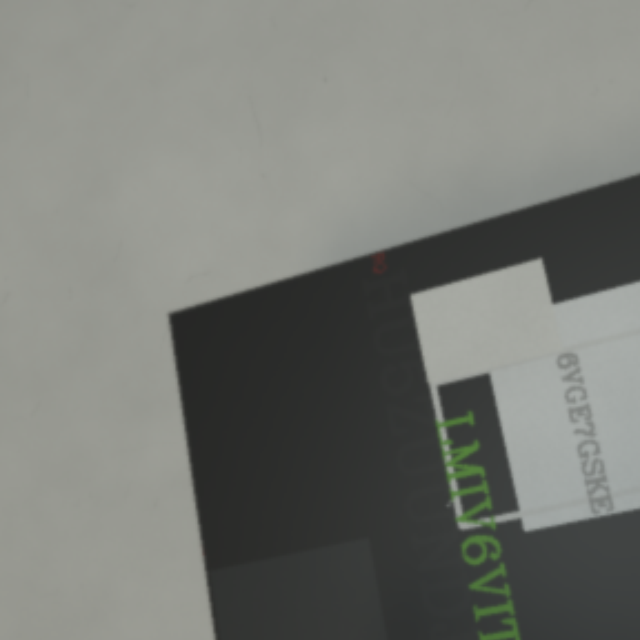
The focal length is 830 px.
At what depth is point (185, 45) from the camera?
11.35 inches

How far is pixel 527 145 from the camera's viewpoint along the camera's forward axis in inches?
9.36

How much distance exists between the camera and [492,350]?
0.162 meters

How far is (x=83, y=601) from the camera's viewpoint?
0.249 metres

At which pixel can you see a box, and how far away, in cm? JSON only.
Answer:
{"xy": [556, 550], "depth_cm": 14.8}

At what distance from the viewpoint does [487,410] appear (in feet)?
0.524

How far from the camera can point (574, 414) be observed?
153 mm

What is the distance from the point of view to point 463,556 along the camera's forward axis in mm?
154
